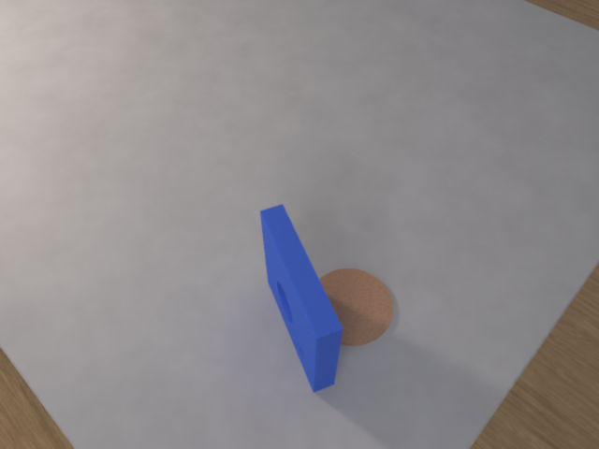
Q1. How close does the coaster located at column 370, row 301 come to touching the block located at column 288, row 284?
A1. ~0.5 cm.

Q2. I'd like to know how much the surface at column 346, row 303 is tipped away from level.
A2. ~0 deg.

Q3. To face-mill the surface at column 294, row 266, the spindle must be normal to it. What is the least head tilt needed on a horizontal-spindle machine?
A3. ~90 deg.

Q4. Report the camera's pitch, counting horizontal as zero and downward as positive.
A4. ~54 deg.

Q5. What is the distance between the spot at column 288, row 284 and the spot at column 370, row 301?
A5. ~14.0 cm.

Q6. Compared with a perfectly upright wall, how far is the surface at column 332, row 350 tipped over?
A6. ~0 deg.

